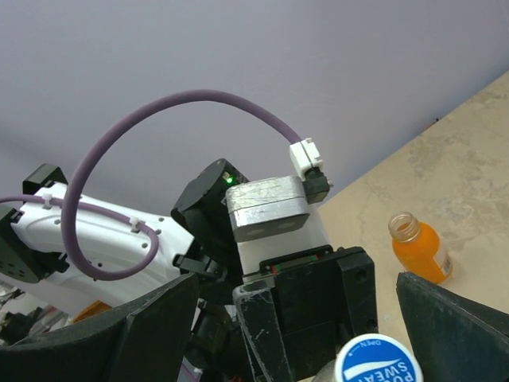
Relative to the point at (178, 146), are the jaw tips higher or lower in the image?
Lower.

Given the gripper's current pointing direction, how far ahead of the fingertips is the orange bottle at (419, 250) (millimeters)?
203 millimeters.

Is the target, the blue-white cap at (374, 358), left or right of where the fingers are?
Right.

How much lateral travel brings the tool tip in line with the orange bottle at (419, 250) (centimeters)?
Right: 15.9 centimeters.

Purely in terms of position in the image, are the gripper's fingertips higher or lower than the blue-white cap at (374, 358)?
Higher.

